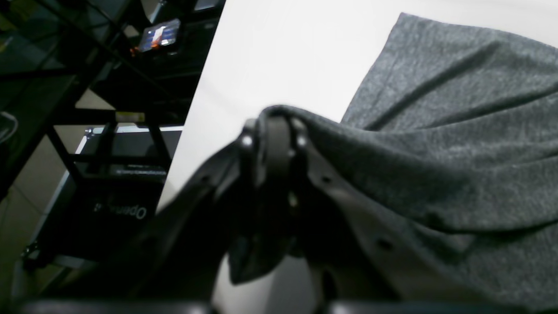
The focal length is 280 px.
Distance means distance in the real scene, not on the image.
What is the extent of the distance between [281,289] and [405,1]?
40.3 centimetres

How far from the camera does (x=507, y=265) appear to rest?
0.704ft

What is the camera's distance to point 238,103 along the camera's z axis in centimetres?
40.2

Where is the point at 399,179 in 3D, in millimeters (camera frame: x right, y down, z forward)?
(104, 20, 249)

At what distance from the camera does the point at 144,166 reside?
0.96 metres

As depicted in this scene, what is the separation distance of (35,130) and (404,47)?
48.0cm

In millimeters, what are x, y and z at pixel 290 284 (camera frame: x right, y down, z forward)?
(11, 120, 265)

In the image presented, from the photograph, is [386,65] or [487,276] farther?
[386,65]

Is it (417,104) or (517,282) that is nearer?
(517,282)

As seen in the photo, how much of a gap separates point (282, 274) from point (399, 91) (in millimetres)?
229

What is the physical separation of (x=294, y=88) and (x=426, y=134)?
0.592 feet

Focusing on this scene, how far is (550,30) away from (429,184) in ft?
0.74

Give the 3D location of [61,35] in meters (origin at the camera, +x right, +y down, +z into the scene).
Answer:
(-0.362, -0.201, 0.442)

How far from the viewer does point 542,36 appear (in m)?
0.30

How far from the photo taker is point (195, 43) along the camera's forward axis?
2.916 ft

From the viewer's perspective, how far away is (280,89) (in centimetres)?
39.0

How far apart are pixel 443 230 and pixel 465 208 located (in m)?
0.03

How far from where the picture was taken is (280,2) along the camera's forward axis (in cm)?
49.1

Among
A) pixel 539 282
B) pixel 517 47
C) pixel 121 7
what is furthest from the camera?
pixel 121 7

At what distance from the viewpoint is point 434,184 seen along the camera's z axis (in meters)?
0.24

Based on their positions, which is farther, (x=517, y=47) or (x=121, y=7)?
(x=121, y=7)

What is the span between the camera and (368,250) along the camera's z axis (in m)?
0.06

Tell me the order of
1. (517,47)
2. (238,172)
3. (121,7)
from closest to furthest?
(238,172) → (517,47) → (121,7)
